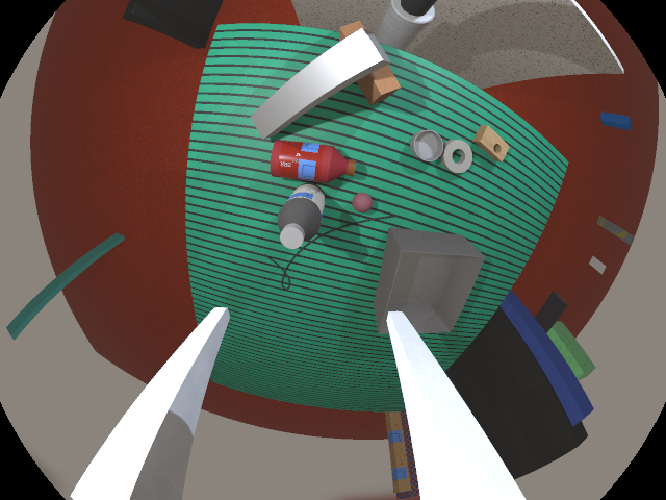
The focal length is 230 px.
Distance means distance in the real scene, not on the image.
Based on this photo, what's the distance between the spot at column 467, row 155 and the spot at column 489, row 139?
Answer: 2.5 inches.
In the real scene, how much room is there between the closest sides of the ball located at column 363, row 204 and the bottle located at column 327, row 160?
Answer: 1.5 inches.
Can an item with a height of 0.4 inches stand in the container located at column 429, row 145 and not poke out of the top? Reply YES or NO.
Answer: YES.
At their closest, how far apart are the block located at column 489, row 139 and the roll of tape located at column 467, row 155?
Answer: 0.9 inches.
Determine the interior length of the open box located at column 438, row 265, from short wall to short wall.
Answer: 8.3 inches.
